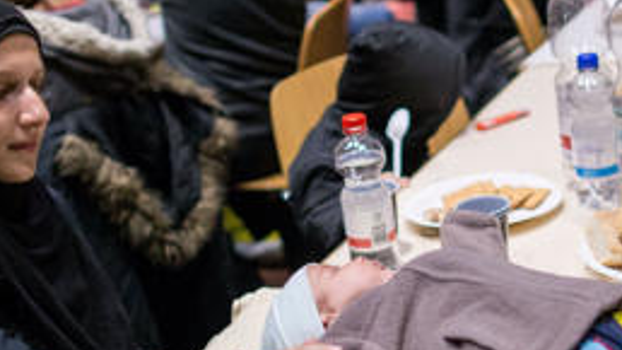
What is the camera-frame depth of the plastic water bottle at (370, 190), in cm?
175.0
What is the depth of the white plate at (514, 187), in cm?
200.2
